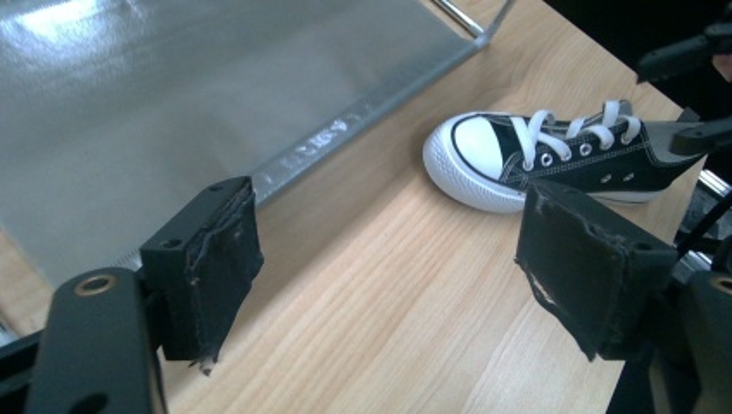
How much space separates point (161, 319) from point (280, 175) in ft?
0.71

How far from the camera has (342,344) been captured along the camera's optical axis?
0.806 ft

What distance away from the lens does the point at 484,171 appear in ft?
0.93

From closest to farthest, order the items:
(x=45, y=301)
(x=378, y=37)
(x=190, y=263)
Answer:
(x=190, y=263), (x=45, y=301), (x=378, y=37)

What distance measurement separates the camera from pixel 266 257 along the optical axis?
25.7 centimetres

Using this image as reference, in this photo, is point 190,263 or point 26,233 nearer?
point 190,263

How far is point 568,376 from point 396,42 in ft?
1.10

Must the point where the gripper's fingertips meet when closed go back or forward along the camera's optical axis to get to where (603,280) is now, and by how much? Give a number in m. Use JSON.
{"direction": "back", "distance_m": 0.032}

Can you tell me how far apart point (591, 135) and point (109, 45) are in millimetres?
384

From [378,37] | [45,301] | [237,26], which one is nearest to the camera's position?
[45,301]

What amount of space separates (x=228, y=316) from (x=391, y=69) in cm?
32.4

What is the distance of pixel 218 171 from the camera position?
0.894 feet

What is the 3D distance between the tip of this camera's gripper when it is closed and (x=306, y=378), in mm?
171

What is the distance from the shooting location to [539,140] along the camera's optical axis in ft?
0.97

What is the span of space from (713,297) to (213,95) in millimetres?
316

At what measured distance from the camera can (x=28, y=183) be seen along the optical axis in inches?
9.26

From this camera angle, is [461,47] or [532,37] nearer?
[461,47]

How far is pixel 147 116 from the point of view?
276mm

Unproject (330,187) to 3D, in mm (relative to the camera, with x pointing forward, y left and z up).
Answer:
(294, 28, 16)

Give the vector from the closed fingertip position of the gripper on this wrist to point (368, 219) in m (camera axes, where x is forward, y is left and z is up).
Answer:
(0.182, 0.003, -0.014)

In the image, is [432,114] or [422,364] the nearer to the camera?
[422,364]

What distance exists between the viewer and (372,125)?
330mm

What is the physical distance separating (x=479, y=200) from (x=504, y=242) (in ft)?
0.16

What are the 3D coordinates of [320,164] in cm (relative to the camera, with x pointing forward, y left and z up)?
(30.0, 3.7, 3.4)

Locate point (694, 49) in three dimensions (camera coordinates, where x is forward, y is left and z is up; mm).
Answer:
(261, -231, 111)

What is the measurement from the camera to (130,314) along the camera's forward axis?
0.198 feet

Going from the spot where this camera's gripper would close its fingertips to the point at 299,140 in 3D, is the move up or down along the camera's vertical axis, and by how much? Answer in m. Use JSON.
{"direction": "up", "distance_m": 0.049}
